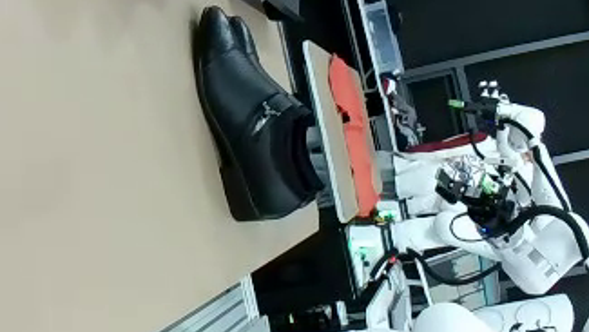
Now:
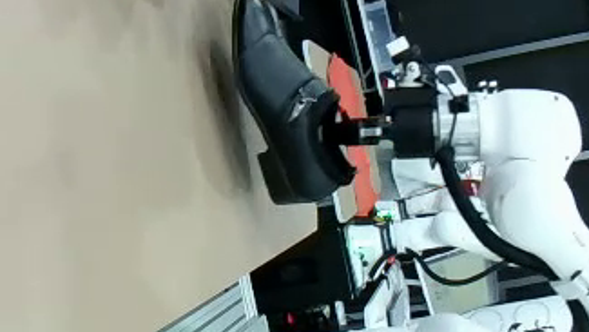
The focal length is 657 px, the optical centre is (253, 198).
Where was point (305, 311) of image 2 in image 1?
[306, 311]
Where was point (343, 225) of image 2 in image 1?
[344, 226]
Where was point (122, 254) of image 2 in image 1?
[123, 256]
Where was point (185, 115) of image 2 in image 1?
[186, 116]
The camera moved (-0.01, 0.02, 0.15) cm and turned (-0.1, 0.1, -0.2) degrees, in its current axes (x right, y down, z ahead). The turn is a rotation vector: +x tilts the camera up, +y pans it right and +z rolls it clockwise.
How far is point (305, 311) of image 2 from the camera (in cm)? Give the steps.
Same point in image 1: (306, 311)
Lens distortion: small
Corrected for the turn = (306, 311) rotated by (0.1, -0.1, 0.2) degrees = (304, 310)
Parallax in x = 304 − 305 = -1 px, too small to triangulate
Depth by eye ≈ 231.5 cm
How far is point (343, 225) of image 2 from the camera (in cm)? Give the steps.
Same point in image 1: (344, 226)
Lens distortion: small
Corrected for the turn = (344, 226) rotated by (0.1, -0.1, 0.2) degrees = (343, 225)
Parallax in x = 343 − 343 = 0 px, too small to triangulate
Depth by eye ≈ 218.1 cm
